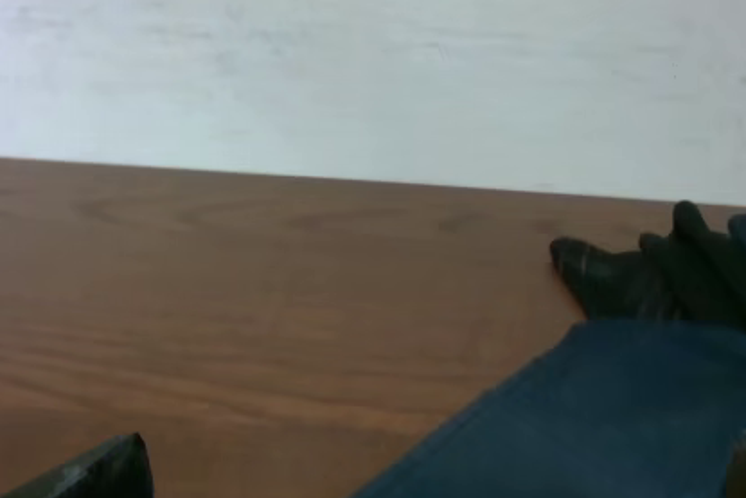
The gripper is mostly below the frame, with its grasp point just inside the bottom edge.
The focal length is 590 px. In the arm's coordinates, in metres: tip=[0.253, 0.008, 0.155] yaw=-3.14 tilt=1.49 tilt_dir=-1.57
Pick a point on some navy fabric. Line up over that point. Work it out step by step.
Navy fabric: pixel (552, 497)
Going straight down, the gripper lands: below the image
Offset right in the image ~ 0.060 m
Offset up in the image ~ 0.126 m
Image right, in the arm's axes = (cos(yaw), sin(yaw)) = (cos(-3.14), sin(-3.14)) = (-1.000, -0.002)
Image up, in the arm's axes = (-sin(yaw), cos(yaw)) = (0.002, -1.000)
Move = offset right * image right + offset up * image up = 0.060 * (-1.000, -0.002) + 0.126 * (0.002, -1.000) = (-0.060, -0.126) m
Target = tip + move = (0.253, 0.008) + (-0.060, -0.126) = (0.193, -0.118) m
Length of the move = sqrt((-0.060)**2 + (-0.126)**2) = 0.140 m
Lined up already (within 0.02 m)? 0.140 >= 0.02, so no
